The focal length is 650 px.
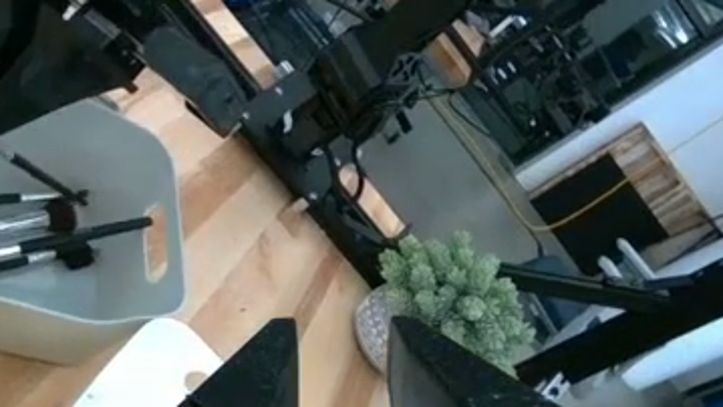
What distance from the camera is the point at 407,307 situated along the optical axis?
0.577 meters

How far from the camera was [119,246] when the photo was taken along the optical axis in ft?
1.335

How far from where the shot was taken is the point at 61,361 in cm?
35.0

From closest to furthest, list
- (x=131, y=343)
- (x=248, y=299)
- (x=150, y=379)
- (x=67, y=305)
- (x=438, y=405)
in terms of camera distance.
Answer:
1. (x=438, y=405)
2. (x=131, y=343)
3. (x=150, y=379)
4. (x=67, y=305)
5. (x=248, y=299)

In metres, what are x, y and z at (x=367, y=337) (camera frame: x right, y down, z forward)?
(0.004, 0.127, 0.617)

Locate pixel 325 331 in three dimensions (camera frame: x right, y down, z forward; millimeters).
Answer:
(-35, 119, 598)

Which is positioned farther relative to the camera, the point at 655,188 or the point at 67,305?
the point at 655,188

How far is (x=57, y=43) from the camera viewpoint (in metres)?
0.280

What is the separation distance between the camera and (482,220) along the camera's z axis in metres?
4.011

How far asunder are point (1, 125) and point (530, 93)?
100.64 inches

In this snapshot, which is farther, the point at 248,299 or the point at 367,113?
the point at 367,113

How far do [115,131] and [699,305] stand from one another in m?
0.550

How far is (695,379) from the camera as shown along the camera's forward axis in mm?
4676

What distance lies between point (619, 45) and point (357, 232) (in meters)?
4.033

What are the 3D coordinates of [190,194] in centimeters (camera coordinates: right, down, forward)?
(-14.8, -0.7, 55.0)

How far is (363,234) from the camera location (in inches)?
27.87

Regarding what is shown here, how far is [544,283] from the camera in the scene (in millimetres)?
670

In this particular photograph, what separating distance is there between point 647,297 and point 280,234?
36.0 centimetres

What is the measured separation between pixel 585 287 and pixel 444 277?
16.9 centimetres

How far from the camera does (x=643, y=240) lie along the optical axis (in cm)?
455.9

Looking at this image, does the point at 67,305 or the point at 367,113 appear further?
the point at 367,113

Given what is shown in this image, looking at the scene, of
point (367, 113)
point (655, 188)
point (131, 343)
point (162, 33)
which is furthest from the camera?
point (655, 188)

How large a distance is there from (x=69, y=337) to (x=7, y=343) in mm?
32
